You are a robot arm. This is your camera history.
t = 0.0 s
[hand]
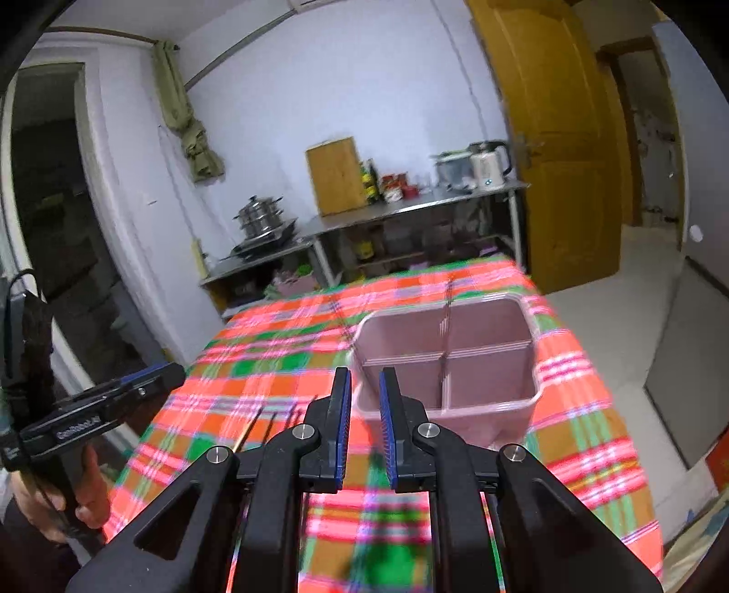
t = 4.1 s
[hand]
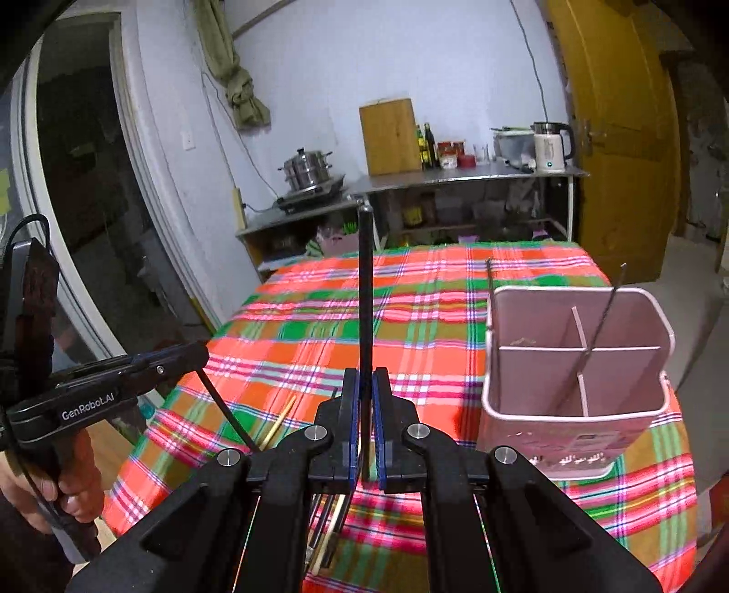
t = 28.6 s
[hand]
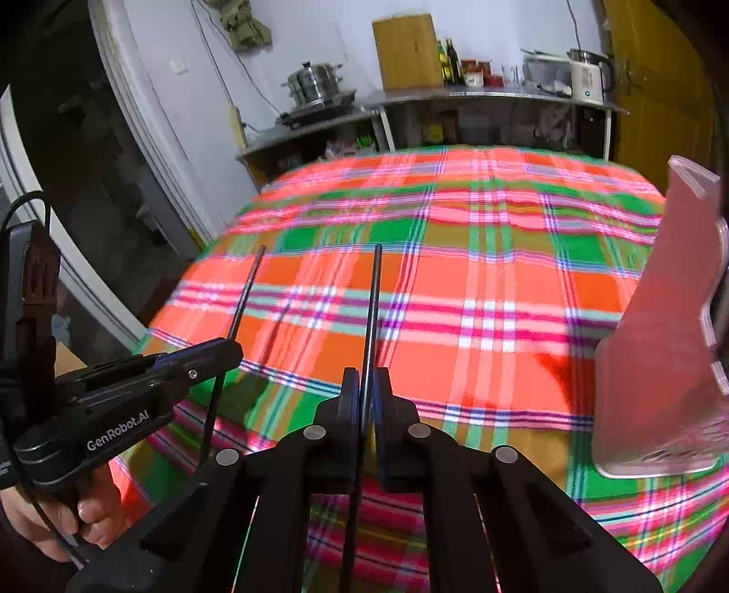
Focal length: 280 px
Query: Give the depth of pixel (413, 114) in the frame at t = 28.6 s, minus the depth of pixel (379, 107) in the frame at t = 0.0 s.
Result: -21.4 cm
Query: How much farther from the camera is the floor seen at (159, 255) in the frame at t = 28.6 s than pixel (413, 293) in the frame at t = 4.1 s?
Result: 173.3 cm
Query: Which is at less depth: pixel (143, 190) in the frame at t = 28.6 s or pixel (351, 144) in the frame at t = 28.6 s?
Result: Pixel (351, 144) in the frame at t = 28.6 s
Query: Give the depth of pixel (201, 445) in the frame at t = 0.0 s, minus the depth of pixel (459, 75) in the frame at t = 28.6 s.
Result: -61.9 cm
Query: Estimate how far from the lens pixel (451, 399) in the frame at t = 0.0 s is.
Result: 22.5 cm
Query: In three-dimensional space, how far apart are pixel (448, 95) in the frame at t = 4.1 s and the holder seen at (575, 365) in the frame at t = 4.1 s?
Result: 160.4 cm
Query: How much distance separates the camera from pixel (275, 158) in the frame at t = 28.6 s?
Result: 128.9 cm
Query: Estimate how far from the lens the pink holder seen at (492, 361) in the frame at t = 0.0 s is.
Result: 19.9 cm
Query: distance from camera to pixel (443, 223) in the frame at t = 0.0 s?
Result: 154.7 cm
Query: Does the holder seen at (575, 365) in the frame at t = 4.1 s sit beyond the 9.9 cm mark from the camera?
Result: Yes
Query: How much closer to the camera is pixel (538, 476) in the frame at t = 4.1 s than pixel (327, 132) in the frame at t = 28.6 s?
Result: 106.8 cm
